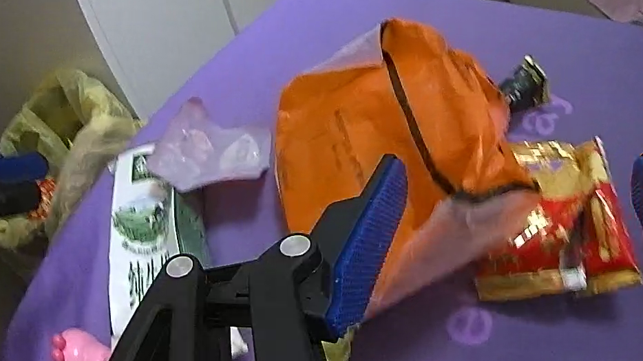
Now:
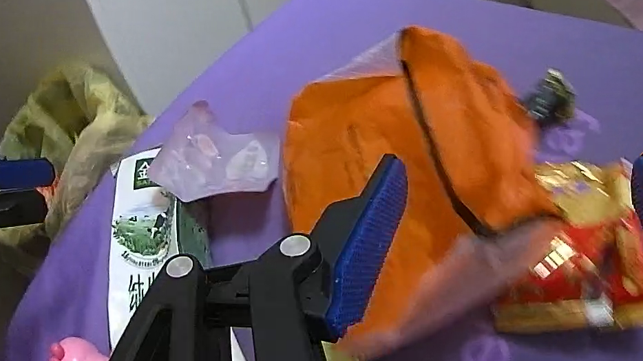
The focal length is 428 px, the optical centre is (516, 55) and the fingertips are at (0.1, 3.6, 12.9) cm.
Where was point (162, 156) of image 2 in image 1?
[158, 150]
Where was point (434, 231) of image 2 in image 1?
[415, 202]
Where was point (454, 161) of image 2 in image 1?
[433, 137]
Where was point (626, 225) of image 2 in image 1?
[599, 198]
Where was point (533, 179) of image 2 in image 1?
[509, 155]
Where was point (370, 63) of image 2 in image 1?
[355, 54]
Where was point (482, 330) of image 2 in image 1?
[464, 302]
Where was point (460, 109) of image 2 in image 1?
[438, 91]
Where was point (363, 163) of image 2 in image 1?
[350, 146]
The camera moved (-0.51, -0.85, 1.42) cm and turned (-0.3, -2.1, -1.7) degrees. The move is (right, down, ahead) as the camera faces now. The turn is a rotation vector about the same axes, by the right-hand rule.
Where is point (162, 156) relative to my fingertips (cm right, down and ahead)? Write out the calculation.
Same point in image 1: (158, 150)
Lens distortion: too large to triangulate
Estimated depth ~ 17.7 cm
Right of the camera ~ -20.3 cm
Down from the camera ~ 5.8 cm
Offset = (right, down, depth) - fingertips = (-20.3, 5.8, 17.7) - (0.1, 3.6, 12.9) = (-20.4, 2.2, 4.8) cm
Between the fingers? no
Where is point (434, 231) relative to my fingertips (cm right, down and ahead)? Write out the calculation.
Same point in image 1: (415, 202)
Lens distortion: too large to triangulate
Estimated depth ~ 14.3 cm
Right of the camera ~ -3.0 cm
Down from the camera ~ 6.3 cm
Offset = (right, down, depth) - fingertips = (-3.0, 6.3, 14.3) - (0.1, 3.6, 12.9) = (-3.1, 2.7, 1.4) cm
Between the fingers? no
